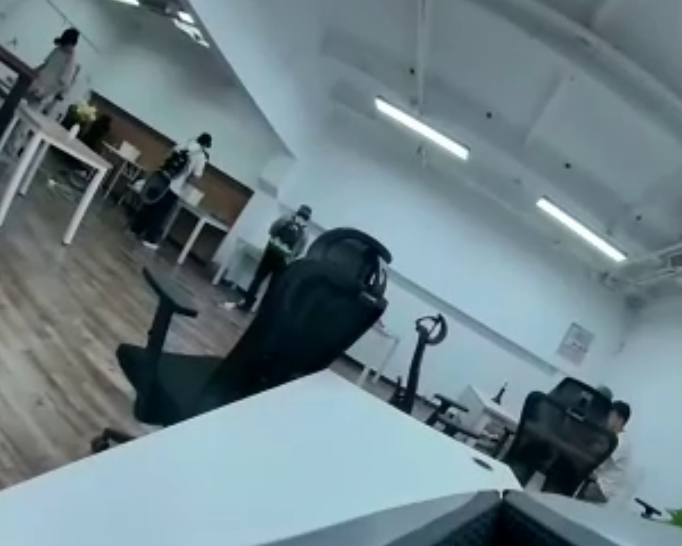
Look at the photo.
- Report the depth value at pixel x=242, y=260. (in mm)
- ~5271 mm
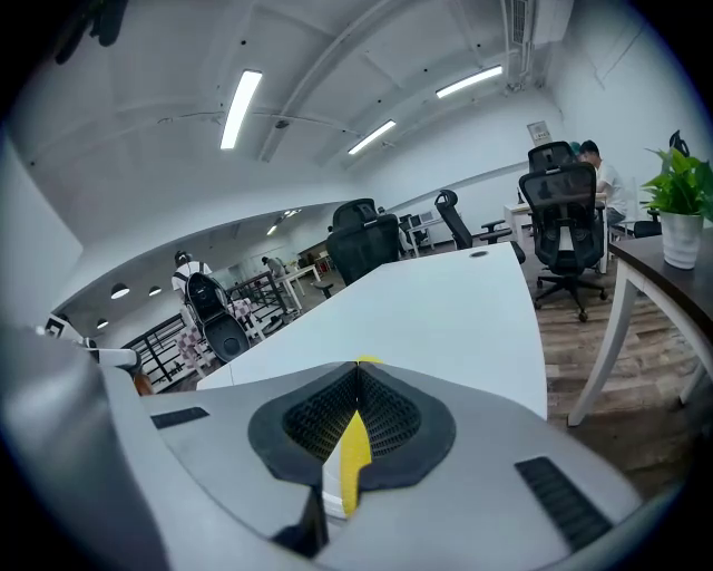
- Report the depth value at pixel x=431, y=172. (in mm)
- ~3566 mm
